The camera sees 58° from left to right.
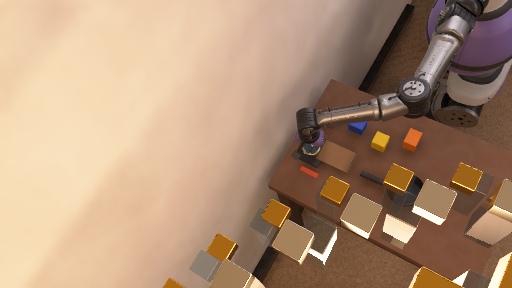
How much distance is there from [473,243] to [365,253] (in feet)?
2.824

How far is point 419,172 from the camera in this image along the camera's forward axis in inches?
63.95

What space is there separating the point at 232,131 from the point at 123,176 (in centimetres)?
44.8

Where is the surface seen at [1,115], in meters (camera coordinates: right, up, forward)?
(-0.349, 0.039, 0.640)

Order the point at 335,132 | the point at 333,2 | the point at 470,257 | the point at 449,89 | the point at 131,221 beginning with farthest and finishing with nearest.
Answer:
the point at 449,89, the point at 335,132, the point at 333,2, the point at 470,257, the point at 131,221

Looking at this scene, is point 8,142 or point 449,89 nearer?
point 8,142

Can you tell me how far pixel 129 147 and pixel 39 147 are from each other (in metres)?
0.225

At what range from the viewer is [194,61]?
100.9cm

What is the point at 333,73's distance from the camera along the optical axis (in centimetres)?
202.4

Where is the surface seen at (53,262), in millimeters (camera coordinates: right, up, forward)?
(-382, -223, 879)

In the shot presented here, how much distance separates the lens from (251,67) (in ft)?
4.177

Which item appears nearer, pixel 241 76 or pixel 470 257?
pixel 241 76

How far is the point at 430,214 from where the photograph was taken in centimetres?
51.1

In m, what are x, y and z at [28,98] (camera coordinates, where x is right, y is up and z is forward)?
(-0.326, 0.065, 0.667)

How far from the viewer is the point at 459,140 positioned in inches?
64.91

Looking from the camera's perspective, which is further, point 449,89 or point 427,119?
point 449,89

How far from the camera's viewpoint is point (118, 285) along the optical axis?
114.0cm

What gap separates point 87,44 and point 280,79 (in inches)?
33.58

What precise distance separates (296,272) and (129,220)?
144.6 centimetres

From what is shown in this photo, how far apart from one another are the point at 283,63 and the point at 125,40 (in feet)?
2.443

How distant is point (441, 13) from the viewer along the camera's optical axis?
1493 mm

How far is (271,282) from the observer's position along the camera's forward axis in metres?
2.332

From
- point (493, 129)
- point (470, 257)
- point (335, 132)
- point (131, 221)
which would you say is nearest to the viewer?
point (131, 221)
